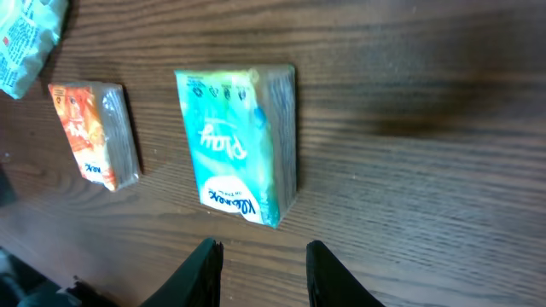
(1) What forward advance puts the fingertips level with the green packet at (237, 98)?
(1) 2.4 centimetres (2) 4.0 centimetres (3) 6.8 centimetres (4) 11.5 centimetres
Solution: 2
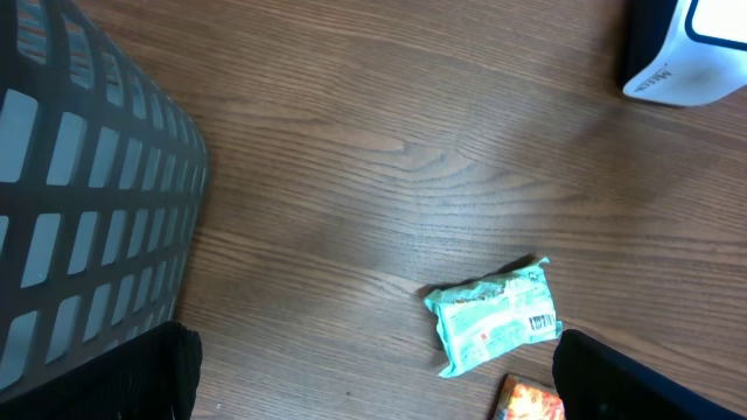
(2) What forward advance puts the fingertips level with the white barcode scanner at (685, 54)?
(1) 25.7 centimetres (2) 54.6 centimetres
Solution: 1
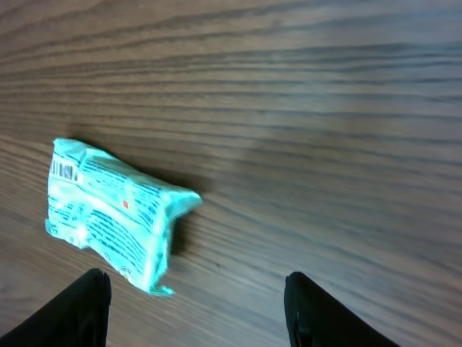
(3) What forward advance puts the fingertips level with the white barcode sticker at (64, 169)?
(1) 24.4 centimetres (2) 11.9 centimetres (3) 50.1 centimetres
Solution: 2
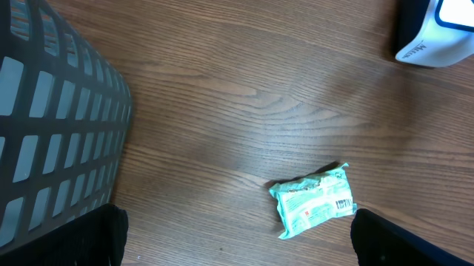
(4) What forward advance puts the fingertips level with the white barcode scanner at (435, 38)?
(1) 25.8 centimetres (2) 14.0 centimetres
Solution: 1
